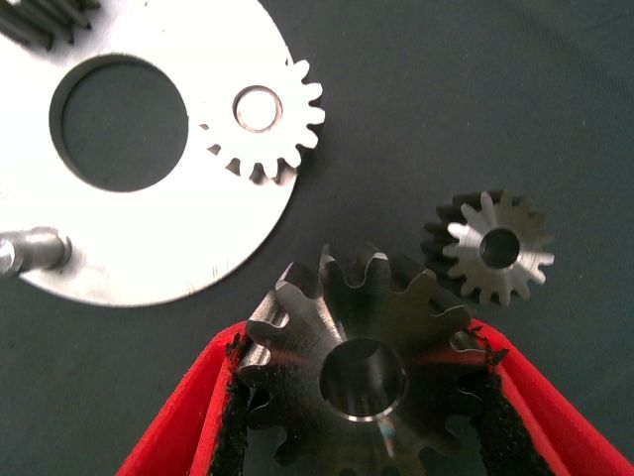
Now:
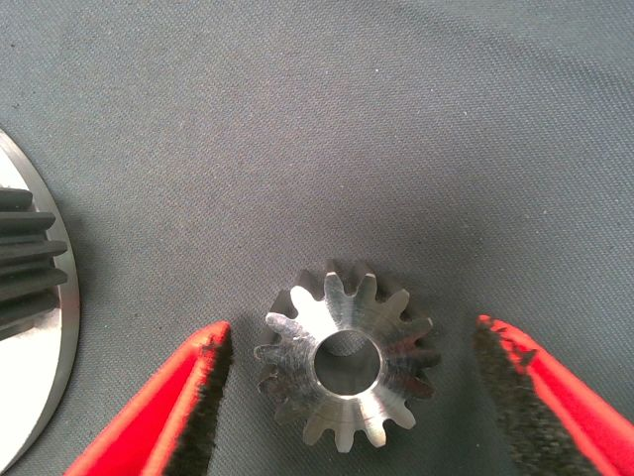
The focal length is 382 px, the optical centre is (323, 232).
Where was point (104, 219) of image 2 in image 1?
[336, 123]
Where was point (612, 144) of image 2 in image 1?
out of view
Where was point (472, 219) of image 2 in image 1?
[568, 191]
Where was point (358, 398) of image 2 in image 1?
[503, 269]
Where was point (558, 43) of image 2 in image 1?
out of view
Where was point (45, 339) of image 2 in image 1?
[282, 192]
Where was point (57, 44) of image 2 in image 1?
out of view
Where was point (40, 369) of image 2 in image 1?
[272, 212]
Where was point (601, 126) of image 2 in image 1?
out of view
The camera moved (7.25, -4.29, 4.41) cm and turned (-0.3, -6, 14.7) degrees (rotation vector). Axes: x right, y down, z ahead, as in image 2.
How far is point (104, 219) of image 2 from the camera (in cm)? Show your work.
Same point in image 1: (336, 123)
Lens distortion: small
With the camera's turn undone = (336, 123) rotated by (0.3, 6, -14.7) degrees = (347, 115)
Parallax in x = 347 - 104 = 243 px
Pixels from centre = 347 - 323 = 24 px
Depth = (focal length · move right - pixels from centre · move ahead) / parallax = (382 · 7.25 - 24 · 4.41) / 243 = (2769.5 - 105.84) / 243 = 2663.66 / 243 = 11.0 cm
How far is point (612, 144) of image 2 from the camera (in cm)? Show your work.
Same point in image 1: out of view, so can't triangulate
Estimated depth ≈ 10.5 cm
